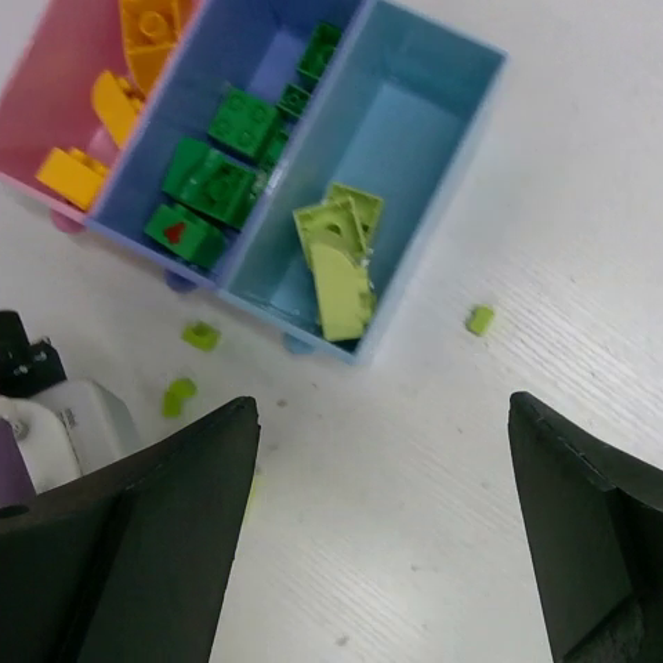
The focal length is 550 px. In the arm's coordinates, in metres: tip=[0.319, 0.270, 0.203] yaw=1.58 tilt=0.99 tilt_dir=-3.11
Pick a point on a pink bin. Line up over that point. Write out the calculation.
Pink bin: pixel (42, 113)
Where the gripper would land: (404, 402)
Offset right in the image ≈ -0.195 m
Offset up in the image ≈ 0.158 m
Image right, in the arm's axes = (cos(yaw), sin(yaw)) = (cos(1.58), sin(1.58)) = (-0.009, 1.000)
Image up, in the arm's axes = (-sin(yaw), cos(yaw)) = (-1.000, -0.009)
Move = offset right · image right + offset up · image up = -0.195 · (-0.009, 1.000) + 0.158 · (-1.000, -0.009) = (-0.156, -0.196) m
Target = tip + move = (0.319, 0.270) + (-0.156, -0.196) = (0.163, 0.074) m
Distance to move = √((-0.156)² + (-0.196)²) = 0.251 m
Lined up before the move (within 0.02 m)? 0.251 ≥ 0.02, so no
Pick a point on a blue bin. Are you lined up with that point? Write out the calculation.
Blue bin: pixel (381, 130)
Where the gripper would land: (404, 402)
Offset right in the image ≈ -0.011 m
Offset up in the image ≈ 0.163 m
Image right, in the arm's axes = (cos(yaw), sin(yaw)) = (cos(1.58), sin(1.58)) = (-0.009, 1.000)
Image up, in the arm's axes = (-sin(yaw), cos(yaw)) = (-1.000, -0.009)
Move = offset right · image right + offset up · image up = -0.011 · (-0.009, 1.000) + 0.163 · (-1.000, -0.009) = (-0.163, -0.012) m
Target = tip + move = (0.319, 0.270) + (-0.163, -0.012) = (0.156, 0.258) m
Distance to move = √((-0.163)² + (-0.012)²) = 0.163 m
Lined up (within 0.02 m)? 0.163 ≥ 0.02, so no
